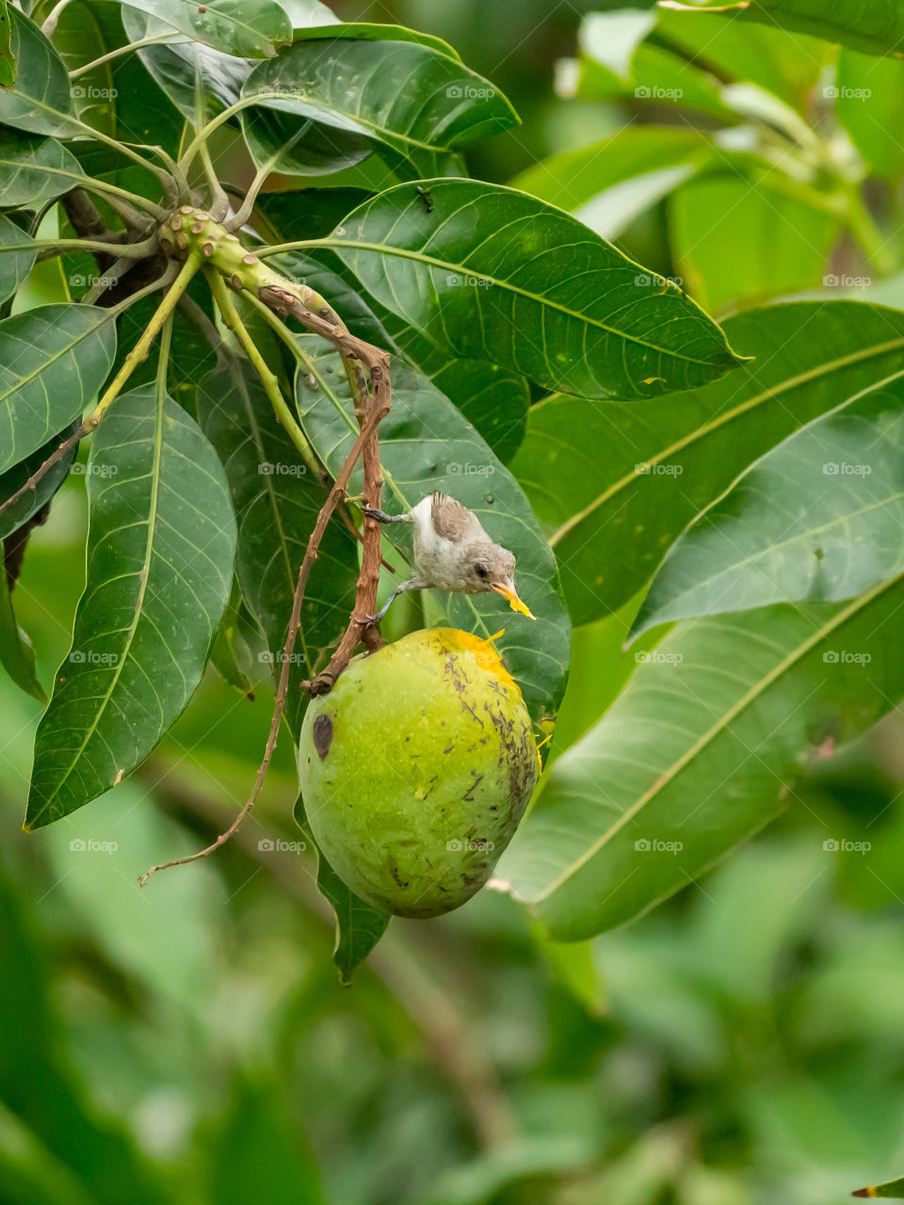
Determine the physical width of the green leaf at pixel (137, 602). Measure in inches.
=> around 2 in
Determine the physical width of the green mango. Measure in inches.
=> around 3 in
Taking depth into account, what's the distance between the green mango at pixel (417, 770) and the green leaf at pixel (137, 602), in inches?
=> around 5 in
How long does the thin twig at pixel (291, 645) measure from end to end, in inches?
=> around 7 in
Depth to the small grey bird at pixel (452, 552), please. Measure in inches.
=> around 24 in
